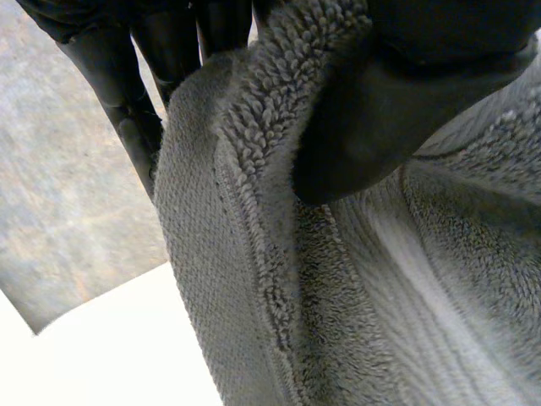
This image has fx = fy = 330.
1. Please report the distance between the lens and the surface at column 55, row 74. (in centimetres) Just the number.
48.1
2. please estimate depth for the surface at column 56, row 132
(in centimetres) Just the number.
49.5
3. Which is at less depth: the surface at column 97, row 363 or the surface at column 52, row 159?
surface at column 97, row 363
